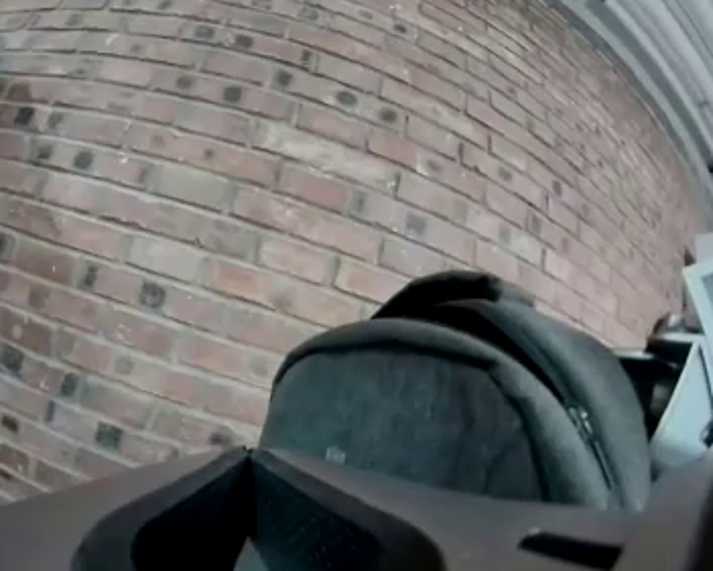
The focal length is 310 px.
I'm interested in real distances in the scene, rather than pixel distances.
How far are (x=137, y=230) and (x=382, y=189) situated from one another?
0.393 m

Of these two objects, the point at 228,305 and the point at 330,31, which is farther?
the point at 330,31

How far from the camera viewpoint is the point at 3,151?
26.6cm

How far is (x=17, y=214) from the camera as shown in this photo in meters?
0.279

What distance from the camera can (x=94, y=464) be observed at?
0.311m

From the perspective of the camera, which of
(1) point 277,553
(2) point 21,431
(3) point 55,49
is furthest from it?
(3) point 55,49

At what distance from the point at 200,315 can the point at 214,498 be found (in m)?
0.370

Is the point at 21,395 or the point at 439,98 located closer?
the point at 21,395

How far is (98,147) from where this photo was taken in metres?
0.340

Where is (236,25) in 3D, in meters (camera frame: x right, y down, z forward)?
(-0.176, -0.482, 0.439)

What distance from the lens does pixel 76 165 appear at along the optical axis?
324 millimetres

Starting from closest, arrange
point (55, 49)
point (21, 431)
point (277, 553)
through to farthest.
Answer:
point (277, 553) < point (21, 431) < point (55, 49)

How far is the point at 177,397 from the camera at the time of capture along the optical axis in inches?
14.67

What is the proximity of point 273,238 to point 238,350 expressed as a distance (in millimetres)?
174

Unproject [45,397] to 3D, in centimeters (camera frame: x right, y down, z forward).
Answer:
(-45.2, 17.6, 28.6)

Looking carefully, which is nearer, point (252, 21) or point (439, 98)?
point (252, 21)

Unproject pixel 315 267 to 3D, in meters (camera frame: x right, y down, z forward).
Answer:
(-0.059, -0.028, 0.462)

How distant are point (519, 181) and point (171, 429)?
0.788 m

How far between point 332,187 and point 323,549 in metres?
0.470

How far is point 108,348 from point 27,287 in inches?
6.78

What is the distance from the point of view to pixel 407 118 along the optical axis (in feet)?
1.791

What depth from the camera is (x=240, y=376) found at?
0.411 m

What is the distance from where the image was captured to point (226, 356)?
404mm
